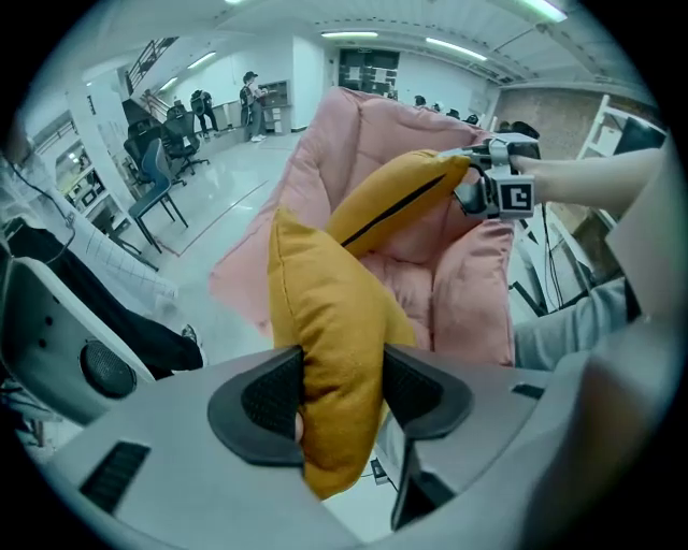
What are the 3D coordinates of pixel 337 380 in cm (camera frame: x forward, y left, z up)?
(7.5, 0.2, -5.9)

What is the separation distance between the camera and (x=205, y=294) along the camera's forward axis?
32.20 inches

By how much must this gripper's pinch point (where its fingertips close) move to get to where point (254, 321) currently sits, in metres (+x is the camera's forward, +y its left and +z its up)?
(0.205, 0.193, -0.060)

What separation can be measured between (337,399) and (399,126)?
607 millimetres

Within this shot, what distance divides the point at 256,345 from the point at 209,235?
3.309 feet

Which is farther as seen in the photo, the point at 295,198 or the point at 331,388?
the point at 295,198

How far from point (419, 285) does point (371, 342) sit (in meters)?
0.437

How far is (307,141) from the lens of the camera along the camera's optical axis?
382mm

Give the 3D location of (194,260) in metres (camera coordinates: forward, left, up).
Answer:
(0.956, 1.081, 0.065)

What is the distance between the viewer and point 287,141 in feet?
8.448

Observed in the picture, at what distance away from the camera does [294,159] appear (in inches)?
15.14

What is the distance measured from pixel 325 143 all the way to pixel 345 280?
0.480 m

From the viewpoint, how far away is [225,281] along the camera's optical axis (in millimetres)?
254

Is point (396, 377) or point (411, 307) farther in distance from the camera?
point (411, 307)

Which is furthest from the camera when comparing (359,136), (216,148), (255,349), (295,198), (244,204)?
(216,148)

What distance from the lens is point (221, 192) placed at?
147.7cm

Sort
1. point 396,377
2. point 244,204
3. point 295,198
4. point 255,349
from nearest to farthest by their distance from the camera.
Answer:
1. point 396,377
2. point 295,198
3. point 255,349
4. point 244,204

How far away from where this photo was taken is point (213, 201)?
1.382 meters

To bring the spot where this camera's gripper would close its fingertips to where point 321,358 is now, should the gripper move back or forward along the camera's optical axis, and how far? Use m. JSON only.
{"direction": "back", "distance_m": 0.031}

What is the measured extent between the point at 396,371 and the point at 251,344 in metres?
0.845

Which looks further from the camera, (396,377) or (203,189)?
(203,189)

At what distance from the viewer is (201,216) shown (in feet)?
4.077

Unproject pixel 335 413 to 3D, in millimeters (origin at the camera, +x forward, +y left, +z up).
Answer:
(70, 2, -78)

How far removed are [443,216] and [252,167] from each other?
244.2 cm

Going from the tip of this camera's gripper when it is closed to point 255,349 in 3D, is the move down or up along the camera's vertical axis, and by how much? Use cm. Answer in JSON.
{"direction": "down", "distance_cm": 33.9}

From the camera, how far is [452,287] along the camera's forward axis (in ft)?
1.158

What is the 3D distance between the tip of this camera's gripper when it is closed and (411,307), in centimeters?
36.7
